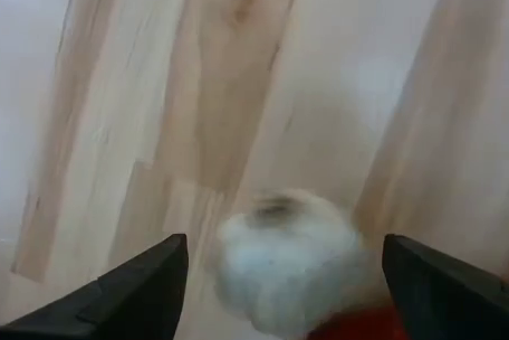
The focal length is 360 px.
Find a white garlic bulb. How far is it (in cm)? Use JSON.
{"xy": [290, 262], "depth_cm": 12.8}
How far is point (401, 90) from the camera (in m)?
0.125
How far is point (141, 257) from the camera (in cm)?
8.8
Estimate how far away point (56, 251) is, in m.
0.157
